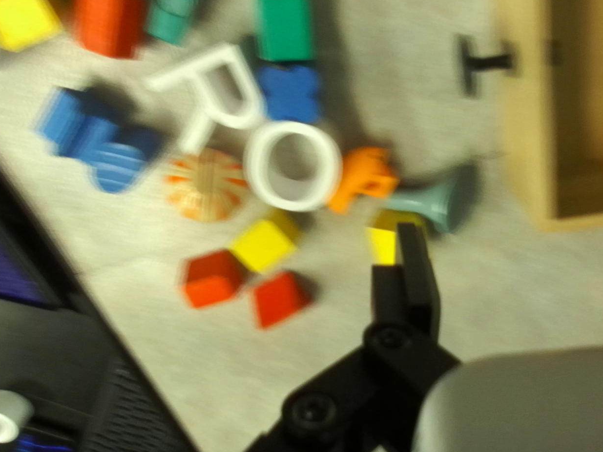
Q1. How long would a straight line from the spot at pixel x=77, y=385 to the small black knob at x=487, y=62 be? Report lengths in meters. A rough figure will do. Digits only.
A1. 0.76

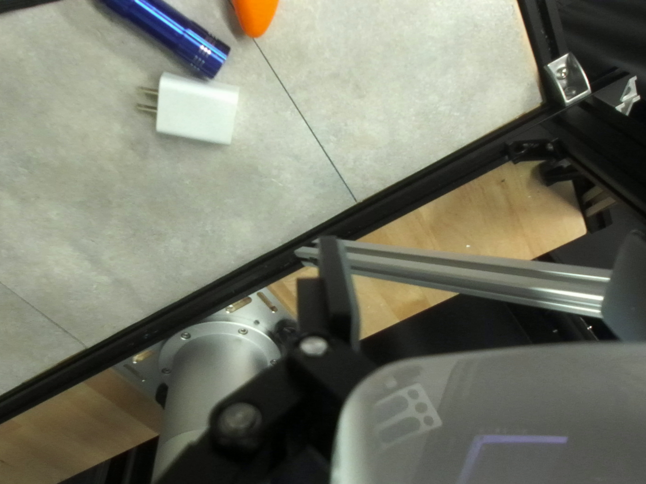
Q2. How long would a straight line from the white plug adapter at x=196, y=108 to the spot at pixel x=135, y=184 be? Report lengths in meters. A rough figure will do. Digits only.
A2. 0.09

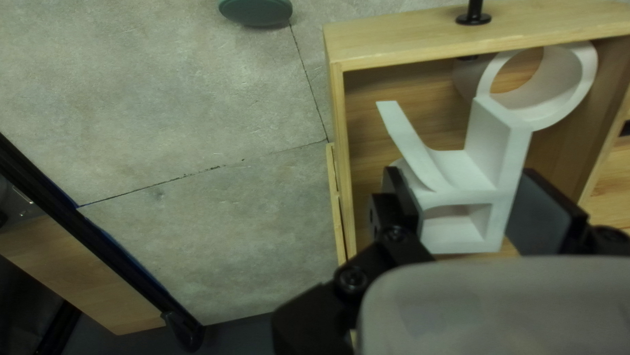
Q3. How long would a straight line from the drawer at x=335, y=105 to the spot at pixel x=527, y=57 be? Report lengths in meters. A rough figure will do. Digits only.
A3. 0.14

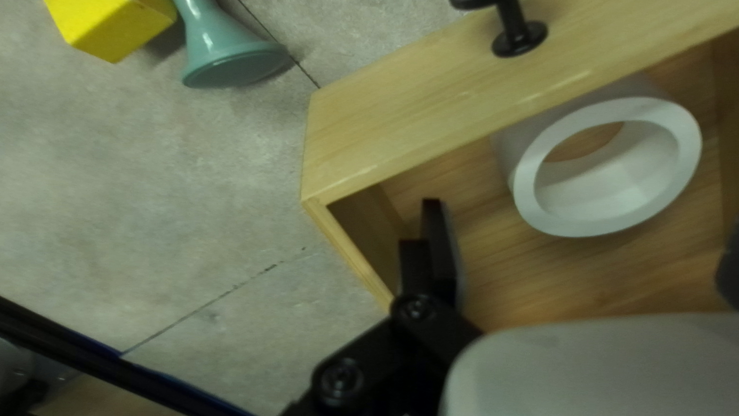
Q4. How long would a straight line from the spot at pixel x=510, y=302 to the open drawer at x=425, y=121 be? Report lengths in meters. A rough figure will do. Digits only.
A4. 0.17

